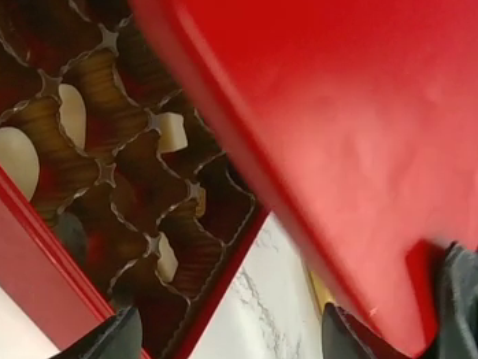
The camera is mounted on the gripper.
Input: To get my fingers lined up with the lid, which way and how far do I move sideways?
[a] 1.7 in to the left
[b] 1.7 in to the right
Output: [b] 1.7 in to the right
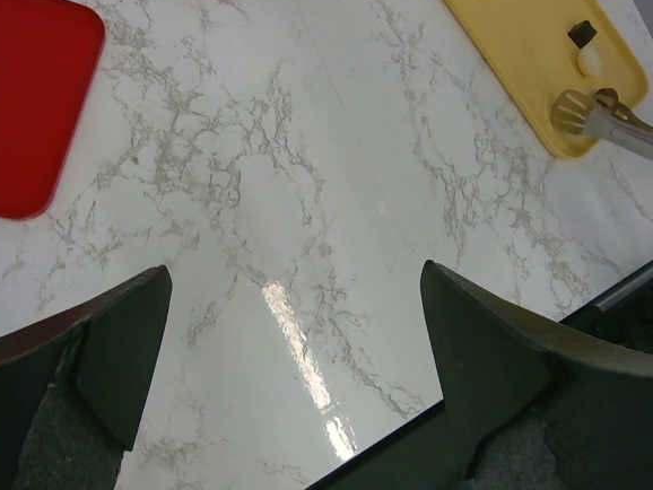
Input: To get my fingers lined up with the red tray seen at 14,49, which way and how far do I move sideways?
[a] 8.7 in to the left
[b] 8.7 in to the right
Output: [a] 8.7 in to the left
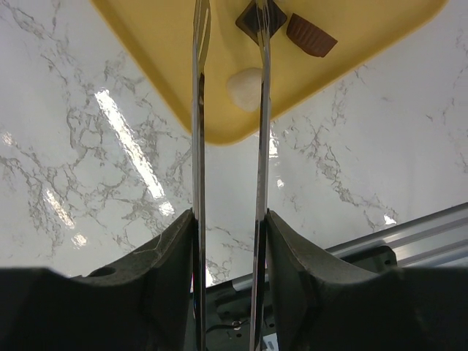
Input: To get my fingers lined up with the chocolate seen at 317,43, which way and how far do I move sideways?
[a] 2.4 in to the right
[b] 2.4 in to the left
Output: [a] 2.4 in to the right
